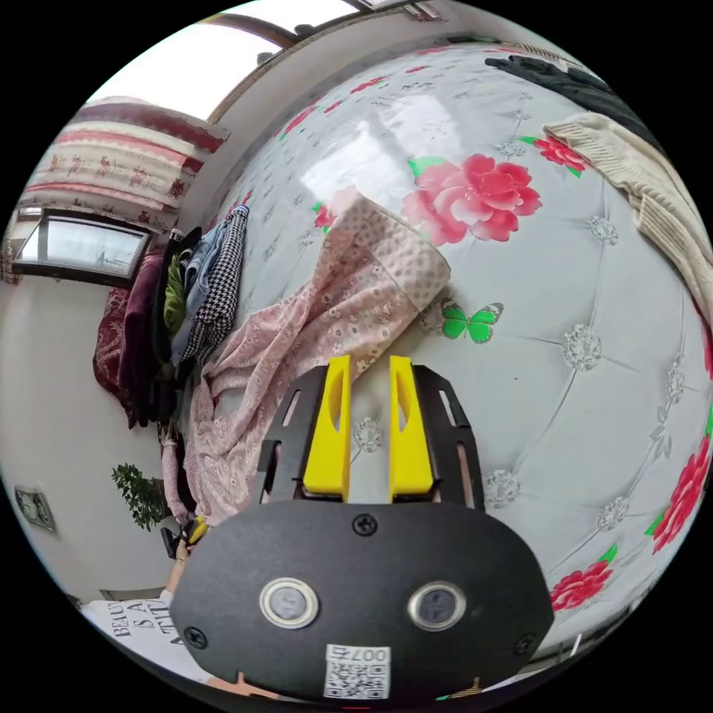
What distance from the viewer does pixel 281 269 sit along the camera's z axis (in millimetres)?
291

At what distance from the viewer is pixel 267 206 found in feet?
1.247

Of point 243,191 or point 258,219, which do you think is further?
point 243,191

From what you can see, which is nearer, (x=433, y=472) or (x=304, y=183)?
(x=433, y=472)

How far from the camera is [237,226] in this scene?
391 mm

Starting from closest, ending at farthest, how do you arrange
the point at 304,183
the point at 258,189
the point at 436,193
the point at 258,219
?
1. the point at 436,193
2. the point at 304,183
3. the point at 258,219
4. the point at 258,189

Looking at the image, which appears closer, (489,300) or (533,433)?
(533,433)

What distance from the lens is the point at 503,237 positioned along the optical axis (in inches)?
4.90

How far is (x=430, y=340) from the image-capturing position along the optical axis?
155mm

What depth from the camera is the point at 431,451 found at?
68mm

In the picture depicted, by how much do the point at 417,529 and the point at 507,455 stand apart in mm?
113

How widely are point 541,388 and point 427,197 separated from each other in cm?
19.9

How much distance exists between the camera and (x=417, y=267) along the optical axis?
0.443ft

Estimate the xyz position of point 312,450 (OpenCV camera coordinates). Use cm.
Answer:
(-1.7, 3.1, 7.1)

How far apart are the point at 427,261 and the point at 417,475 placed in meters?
0.132

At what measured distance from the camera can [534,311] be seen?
112 mm

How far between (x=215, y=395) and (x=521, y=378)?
53.3cm

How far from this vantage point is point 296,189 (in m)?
0.313

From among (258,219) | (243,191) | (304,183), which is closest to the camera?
(304,183)

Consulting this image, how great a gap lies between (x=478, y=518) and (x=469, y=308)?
0.448 feet

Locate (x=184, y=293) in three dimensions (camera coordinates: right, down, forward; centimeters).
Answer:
(-31.1, -12.5, 28.2)

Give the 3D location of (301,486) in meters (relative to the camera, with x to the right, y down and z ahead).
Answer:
(-0.019, 0.041, 0.061)

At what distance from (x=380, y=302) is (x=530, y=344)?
0.379ft
